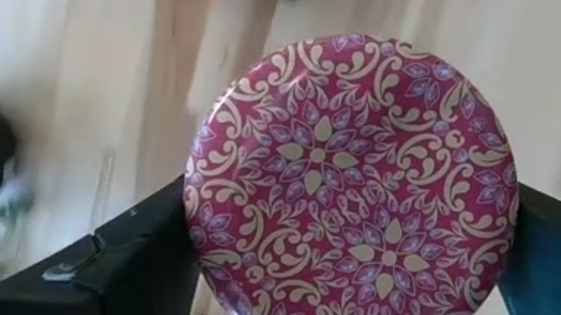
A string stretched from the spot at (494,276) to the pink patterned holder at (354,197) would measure 2.8 centimetres.
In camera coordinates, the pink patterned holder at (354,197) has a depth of 8.4 centimetres.
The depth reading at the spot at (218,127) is 8.3 centimetres.
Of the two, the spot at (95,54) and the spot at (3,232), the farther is the spot at (3,232).
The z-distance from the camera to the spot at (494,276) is 8.3 centimetres.
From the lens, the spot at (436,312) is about 8.3 centimetres away.
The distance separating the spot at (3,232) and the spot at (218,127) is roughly 36.3 centimetres.
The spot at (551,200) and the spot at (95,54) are 31.0 centimetres apart.
